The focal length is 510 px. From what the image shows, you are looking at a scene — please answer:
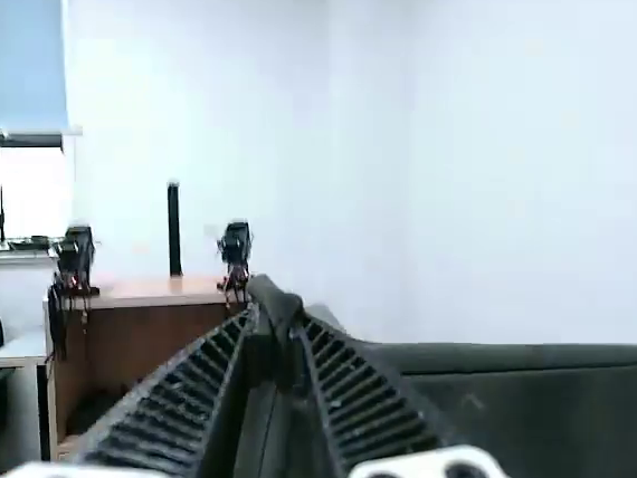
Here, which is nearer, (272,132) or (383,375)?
(383,375)

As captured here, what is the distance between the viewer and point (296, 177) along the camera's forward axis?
2567 millimetres

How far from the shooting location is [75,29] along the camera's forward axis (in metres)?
2.572

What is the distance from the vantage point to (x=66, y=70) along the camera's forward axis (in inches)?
100.90

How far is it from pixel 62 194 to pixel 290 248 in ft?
3.997

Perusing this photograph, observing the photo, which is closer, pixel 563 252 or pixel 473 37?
pixel 563 252

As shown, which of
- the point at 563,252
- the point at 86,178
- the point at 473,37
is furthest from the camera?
the point at 86,178

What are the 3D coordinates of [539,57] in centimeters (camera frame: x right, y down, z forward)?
(60.3, -49.7, 141.4)

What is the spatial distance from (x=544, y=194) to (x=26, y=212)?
8.001ft

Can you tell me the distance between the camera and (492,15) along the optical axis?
162.2 cm

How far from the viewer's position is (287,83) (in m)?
2.574

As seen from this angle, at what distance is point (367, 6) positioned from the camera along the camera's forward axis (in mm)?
2407

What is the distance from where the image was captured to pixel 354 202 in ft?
7.850

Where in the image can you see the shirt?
[273, 299]

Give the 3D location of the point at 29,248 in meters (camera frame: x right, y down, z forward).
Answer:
(-1.484, 0.049, 2.569)

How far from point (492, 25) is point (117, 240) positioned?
1.942 metres

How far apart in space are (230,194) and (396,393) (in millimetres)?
2527

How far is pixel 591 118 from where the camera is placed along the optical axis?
1.236m
